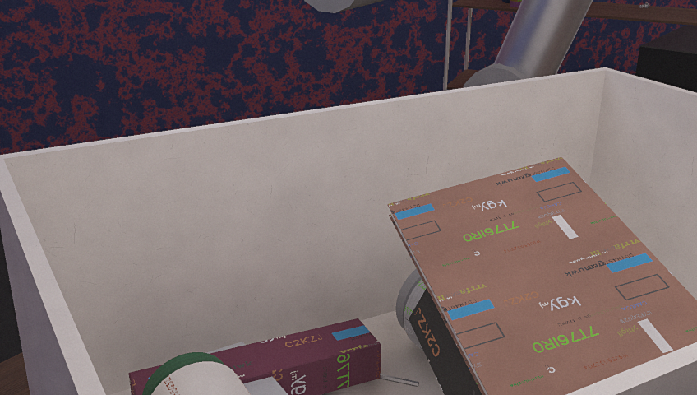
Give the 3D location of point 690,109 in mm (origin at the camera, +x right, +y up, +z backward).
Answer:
(320, 82, -719)

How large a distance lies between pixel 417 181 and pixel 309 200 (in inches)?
4.47

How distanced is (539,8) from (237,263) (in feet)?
1.88

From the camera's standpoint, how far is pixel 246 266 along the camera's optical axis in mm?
663

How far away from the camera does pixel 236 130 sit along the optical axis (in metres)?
0.61

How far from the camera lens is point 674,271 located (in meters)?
0.77

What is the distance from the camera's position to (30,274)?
0.39 meters

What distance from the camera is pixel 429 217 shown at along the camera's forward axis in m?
0.55

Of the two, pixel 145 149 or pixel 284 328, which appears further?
pixel 284 328

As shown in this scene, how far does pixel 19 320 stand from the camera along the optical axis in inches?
22.00

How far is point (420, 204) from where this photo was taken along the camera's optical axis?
22.32 inches

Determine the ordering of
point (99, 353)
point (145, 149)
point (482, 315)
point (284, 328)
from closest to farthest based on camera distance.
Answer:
point (482, 315), point (145, 149), point (99, 353), point (284, 328)

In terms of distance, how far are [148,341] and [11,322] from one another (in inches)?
55.45

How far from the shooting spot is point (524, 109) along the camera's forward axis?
0.76m

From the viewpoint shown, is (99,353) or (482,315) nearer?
(482,315)

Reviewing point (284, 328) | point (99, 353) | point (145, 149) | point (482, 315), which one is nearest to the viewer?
point (482, 315)

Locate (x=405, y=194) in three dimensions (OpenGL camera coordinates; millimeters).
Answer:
(54, 3, -724)

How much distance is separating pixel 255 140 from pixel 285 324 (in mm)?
183

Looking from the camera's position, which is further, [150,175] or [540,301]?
[150,175]

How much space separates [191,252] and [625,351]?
350mm

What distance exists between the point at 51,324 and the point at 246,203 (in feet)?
1.01

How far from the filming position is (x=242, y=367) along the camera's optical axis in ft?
2.01

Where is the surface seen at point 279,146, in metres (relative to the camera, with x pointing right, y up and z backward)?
(-0.057, 0.042, -0.639)
